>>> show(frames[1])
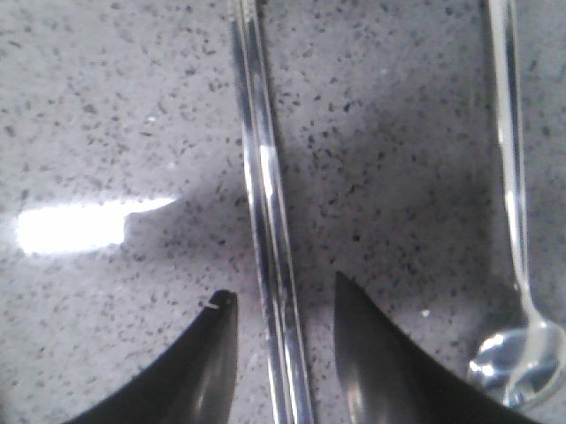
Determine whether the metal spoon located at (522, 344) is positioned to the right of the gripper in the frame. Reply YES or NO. YES
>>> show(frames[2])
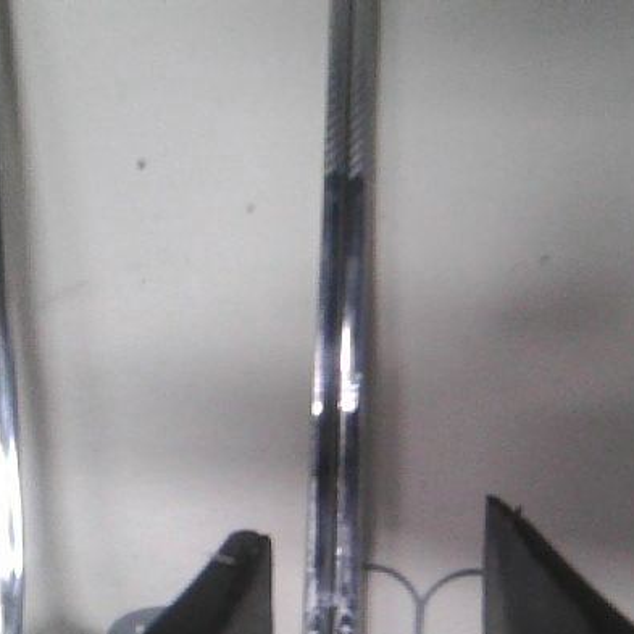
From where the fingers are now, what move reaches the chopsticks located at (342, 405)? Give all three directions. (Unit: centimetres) 0.8 to the left, 0.9 up, 4.6 forward
